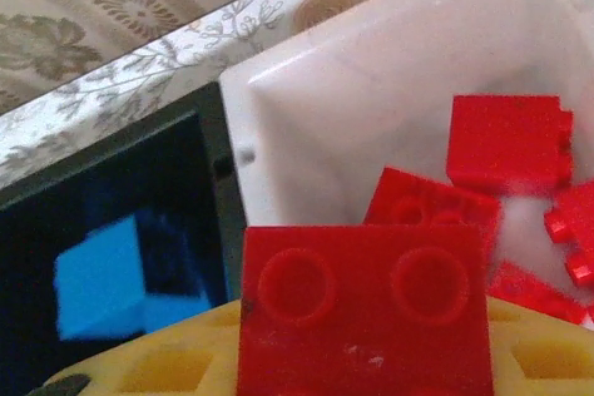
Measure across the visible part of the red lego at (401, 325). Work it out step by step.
Real span ~ 3.1 cm
Edges: (241, 325), (488, 325)
Span in the image = 488 - 241 = 247 px
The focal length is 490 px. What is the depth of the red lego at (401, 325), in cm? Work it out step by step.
Distance from the camera = focal length * real span / span in the image = 490 * 3.1 / 247 = 6.1 cm
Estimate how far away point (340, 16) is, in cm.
16.3
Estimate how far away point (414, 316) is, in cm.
6.1
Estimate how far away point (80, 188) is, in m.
0.191
